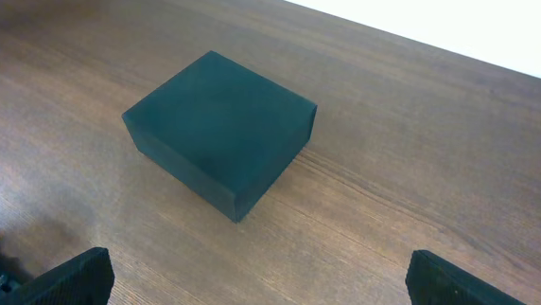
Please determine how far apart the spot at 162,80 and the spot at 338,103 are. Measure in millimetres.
332 mm
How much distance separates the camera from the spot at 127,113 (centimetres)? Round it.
41 cm
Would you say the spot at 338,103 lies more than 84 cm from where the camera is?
no
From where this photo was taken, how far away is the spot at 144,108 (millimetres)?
419 mm
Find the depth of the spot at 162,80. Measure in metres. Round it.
0.58 m
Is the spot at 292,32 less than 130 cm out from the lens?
yes
